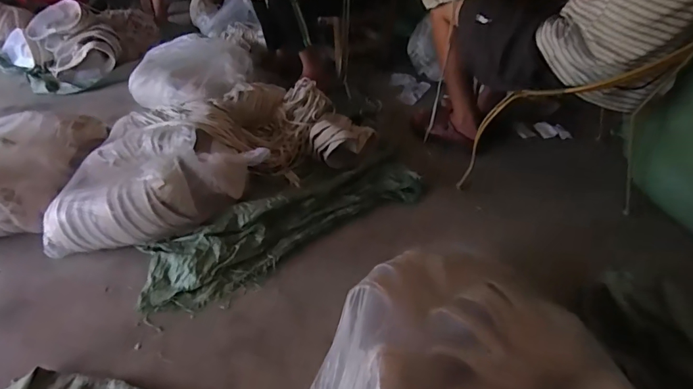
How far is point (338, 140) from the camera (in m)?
1.312
